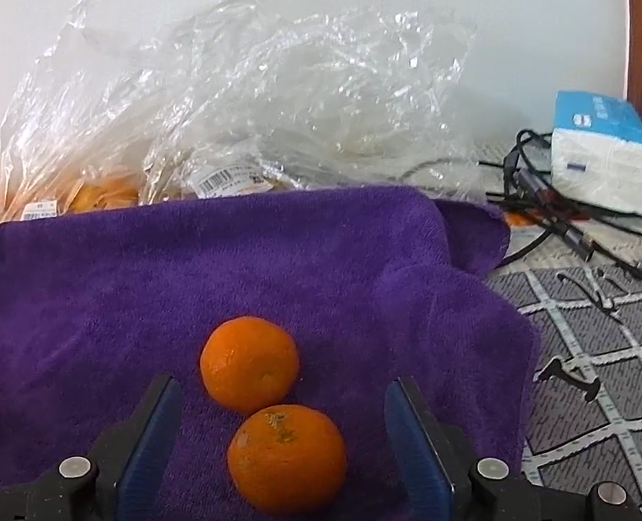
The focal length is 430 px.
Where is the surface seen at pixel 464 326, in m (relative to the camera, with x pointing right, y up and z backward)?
(0.055, -0.025, -0.156)

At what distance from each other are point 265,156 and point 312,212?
0.219 feet

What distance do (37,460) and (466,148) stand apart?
1.139 ft

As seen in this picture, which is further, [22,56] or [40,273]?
[22,56]

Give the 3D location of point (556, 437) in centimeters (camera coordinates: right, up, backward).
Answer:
(9.7, -7.0, -14.5)

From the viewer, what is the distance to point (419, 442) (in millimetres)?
85

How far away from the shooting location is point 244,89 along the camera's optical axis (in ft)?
1.046

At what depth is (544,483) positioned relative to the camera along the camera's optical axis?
131 millimetres

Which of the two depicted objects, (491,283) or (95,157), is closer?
(491,283)

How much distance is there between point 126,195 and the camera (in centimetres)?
32.9

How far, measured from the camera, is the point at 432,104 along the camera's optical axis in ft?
1.043

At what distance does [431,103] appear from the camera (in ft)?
1.044

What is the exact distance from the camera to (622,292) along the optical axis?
20.8 cm

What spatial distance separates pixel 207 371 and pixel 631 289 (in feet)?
0.783

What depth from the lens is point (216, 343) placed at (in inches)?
6.49

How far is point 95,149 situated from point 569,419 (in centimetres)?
39.7
